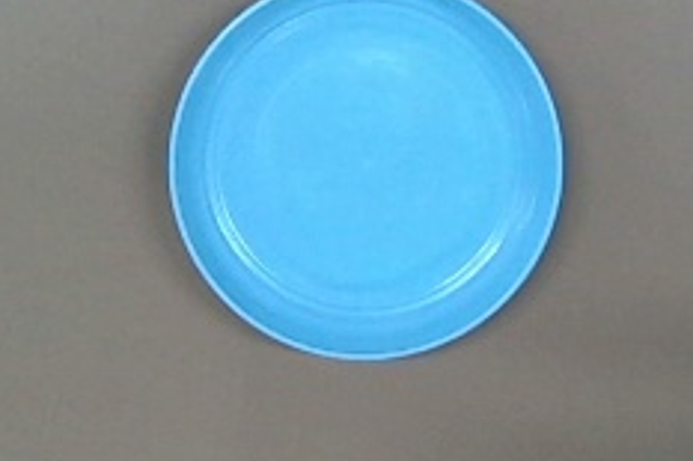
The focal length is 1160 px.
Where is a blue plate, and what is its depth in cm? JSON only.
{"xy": [367, 144], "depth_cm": 59.8}
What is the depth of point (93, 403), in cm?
61.8
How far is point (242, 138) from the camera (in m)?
0.595
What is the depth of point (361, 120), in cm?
59.7
